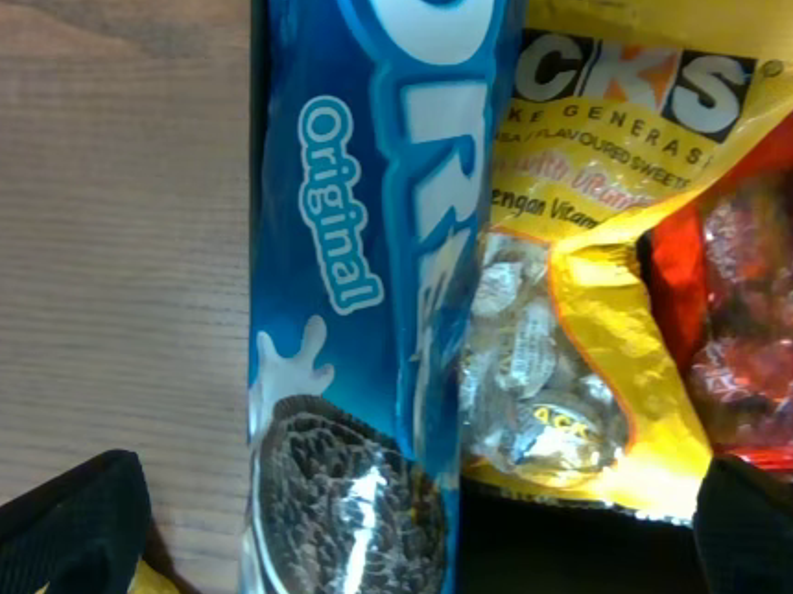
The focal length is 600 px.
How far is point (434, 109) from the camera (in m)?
0.094
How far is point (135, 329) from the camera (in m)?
0.205
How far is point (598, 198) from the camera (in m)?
0.131
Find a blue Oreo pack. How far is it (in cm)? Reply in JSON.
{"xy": [393, 13], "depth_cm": 9.0}
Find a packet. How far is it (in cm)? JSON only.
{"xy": [655, 82], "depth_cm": 12.5}
